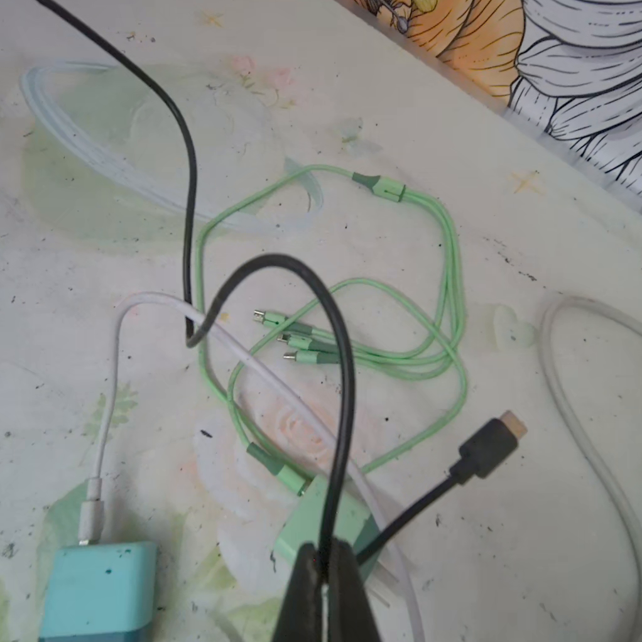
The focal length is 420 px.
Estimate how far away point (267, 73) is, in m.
0.386
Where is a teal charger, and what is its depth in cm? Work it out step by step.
Pixel: (95, 629)
Opposite edges: (44, 606), (152, 611)
Size in the image = √((152 - 44)² + (611 - 606)²) = 108 px
Real size ≈ 4.7 cm
Depth = focal length × real size / size in the image = 420 × 4.7 / 108 = 18.3 cm
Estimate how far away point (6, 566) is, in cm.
20.7
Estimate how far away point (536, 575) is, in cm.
22.7
